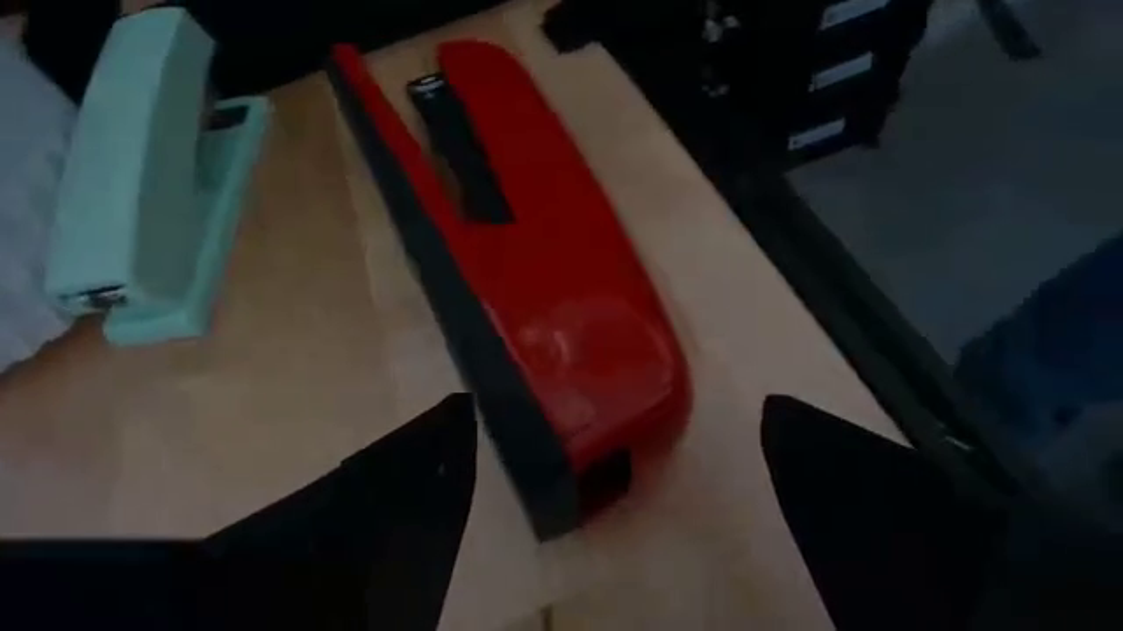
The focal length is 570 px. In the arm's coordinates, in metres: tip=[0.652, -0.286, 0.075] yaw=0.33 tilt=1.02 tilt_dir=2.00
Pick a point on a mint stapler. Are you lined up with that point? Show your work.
Mint stapler: pixel (150, 176)
Going straight down, the gripper lands at: (630, 485)
Error right in the image ≈ -0.146 m
Error up in the image ≈ 0.096 m
Image right, in the arm's axes = (cos(yaw), sin(yaw)) = (cos(0.33), sin(0.33)) = (0.946, 0.324)
Image up, in the arm's axes = (-sin(yaw), cos(yaw)) = (-0.324, 0.946)
Move = error right × image right + error up × image up = -0.146 × (0.946, 0.324) + 0.096 × (-0.324, 0.946) = (-0.169, 0.044) m
New position = tip + move = (0.652, -0.286) + (-0.169, 0.044) = (0.483, -0.242) m
Length of the move = √((-0.169)² + 0.044²) = 0.175 m
Lined up (within 0.02 m)? 0.175 ≥ 0.02, so no
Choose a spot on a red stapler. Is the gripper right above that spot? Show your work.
Red stapler: pixel (511, 263)
Going straight down, the gripper lands at: (630, 485)
Error right in the image ≈ -0.026 m
Error up in the image ≈ 0.051 m
Image right, in the arm's axes = (cos(yaw), sin(yaw)) = (cos(0.33), sin(0.33)) = (0.946, 0.324)
Image up, in the arm's axes = (-sin(yaw), cos(yaw)) = (-0.324, 0.946)
Move = error right × image right + error up × image up = -0.026 × (0.946, 0.324) + 0.051 × (-0.324, 0.946) = (-0.041, 0.040) m
New position = tip + move = (0.652, -0.286) + (-0.041, 0.040) = (0.611, -0.246) m
Length of the move = √((-0.041)² + 0.040²) = 0.057 m
Lined up (within 0.02 m)? 0.057 ≥ 0.02, so no
